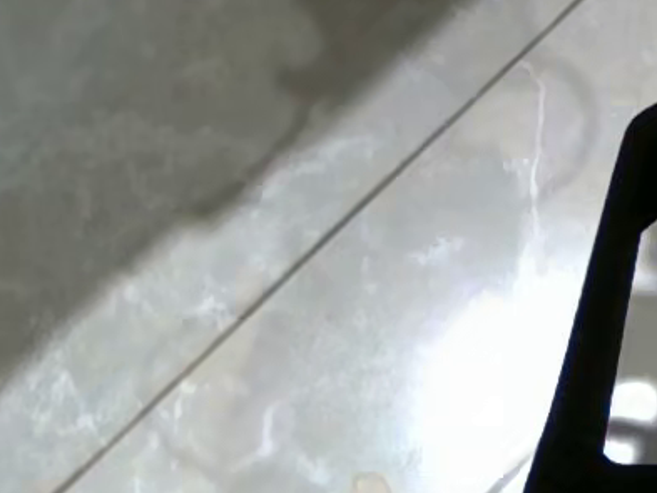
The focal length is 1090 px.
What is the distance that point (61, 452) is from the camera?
2.415ft

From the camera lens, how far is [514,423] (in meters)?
0.668

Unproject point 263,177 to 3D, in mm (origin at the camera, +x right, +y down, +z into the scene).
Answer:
(-37, -44, 727)

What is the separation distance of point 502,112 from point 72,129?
27.5 cm

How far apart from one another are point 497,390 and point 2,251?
324mm

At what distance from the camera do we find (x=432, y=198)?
2.299 feet

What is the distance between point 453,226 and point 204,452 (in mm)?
204

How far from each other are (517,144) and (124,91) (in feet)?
0.841

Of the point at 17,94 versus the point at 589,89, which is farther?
the point at 17,94

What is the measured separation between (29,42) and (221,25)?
12.5cm

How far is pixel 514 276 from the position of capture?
0.682 meters

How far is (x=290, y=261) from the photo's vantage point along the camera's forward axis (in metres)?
0.716

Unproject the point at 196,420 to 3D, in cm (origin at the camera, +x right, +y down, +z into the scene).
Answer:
(-7.5, 10.6, 71.8)

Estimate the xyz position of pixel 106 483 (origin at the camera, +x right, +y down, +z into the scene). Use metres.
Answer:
(-0.127, 0.144, 0.727)

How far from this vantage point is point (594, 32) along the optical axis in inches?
27.14

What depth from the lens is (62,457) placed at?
0.736 metres

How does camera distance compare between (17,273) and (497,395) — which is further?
(17,273)

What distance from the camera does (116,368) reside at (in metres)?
0.734

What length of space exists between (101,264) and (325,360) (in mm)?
154

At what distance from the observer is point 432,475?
680mm
